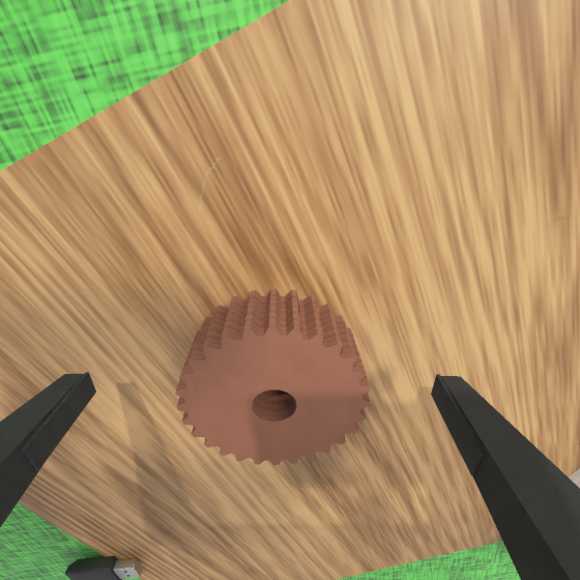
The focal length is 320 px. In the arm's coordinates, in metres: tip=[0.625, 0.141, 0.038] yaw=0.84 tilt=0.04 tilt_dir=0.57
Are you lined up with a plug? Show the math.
Plug: pixel (104, 569)
Going straight down, the gripper lands at: (264, 346)
Gap right in the image ≈ -0.095 m
Gap up in the image ≈ -0.149 m
Image right, in the arm's axes = (cos(yaw), sin(yaw)) = (cos(0.84), sin(0.84)) = (0.667, 0.745)
Image up, in the arm's axes = (-sin(yaw), cos(yaw)) = (-0.745, 0.667)
Move = gap right × image right + gap up × image up = -0.095 × (0.667, 0.745) + (-0.149) × (-0.745, 0.667) = (0.048, -0.170) m
Target = tip + move = (0.625, 0.141) + (0.048, -0.170) = (0.673, -0.029) m
Length of the move = √(0.048² + (-0.170)²) = 0.177 m
Lined up (within 0.02 m)? 0.177 ≥ 0.02, so no
